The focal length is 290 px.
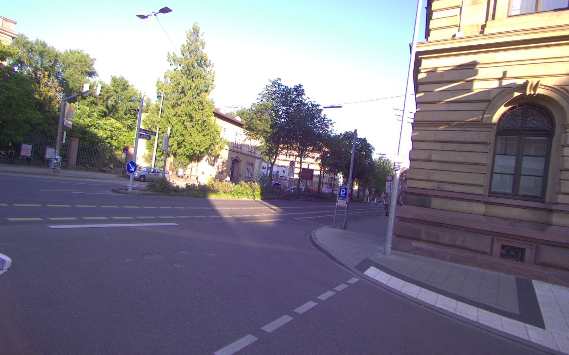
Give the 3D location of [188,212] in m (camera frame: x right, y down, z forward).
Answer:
(-3.67, 1.00, 11.07)

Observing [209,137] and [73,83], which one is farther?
[73,83]

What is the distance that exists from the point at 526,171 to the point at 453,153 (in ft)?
6.12

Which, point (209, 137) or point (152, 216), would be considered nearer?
point (152, 216)

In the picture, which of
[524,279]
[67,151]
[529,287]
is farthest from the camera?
[67,151]

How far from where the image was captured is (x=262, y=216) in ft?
44.6

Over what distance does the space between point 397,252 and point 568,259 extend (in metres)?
3.59

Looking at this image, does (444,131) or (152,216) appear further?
(152,216)

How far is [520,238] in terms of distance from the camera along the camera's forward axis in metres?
7.01

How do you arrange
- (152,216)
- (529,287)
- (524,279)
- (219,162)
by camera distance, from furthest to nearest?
1. (219,162)
2. (152,216)
3. (524,279)
4. (529,287)

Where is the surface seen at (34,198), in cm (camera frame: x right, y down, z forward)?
(-791, 40, 921)

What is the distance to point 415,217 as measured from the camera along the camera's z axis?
321 inches

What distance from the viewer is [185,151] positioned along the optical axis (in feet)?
124

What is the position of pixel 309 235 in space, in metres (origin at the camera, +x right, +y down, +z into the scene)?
(0.85, 1.73, 10.48)

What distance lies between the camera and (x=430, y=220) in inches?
313

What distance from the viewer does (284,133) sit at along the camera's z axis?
23.3 meters

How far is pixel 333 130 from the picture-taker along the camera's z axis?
3573 cm

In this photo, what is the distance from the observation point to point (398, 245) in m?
8.32

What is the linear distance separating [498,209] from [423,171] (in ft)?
6.64

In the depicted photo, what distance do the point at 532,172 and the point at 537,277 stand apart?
8.43ft

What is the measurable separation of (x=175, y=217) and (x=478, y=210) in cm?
888

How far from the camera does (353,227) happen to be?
42.8ft

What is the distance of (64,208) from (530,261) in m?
12.2
